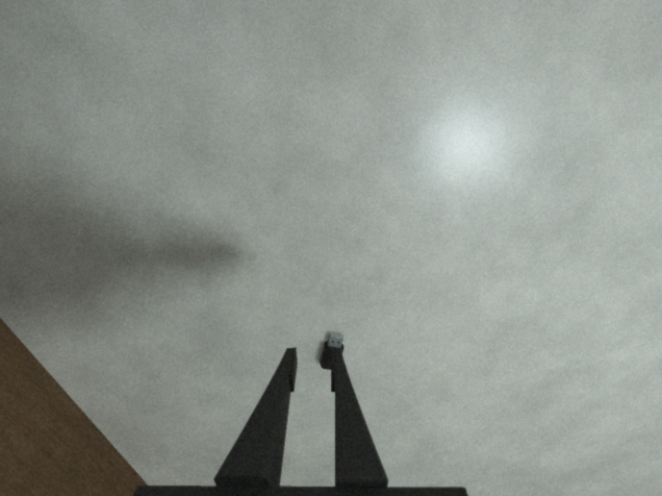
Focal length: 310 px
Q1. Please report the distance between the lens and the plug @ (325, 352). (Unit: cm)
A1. 28.1 cm

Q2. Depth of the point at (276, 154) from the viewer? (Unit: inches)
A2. 8.3 in

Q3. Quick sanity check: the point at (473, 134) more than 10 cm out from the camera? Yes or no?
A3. Yes

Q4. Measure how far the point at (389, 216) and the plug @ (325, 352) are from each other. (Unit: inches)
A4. 5.4 in

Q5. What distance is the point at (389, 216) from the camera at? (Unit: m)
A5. 0.230 m

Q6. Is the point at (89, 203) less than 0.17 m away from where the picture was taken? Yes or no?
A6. No

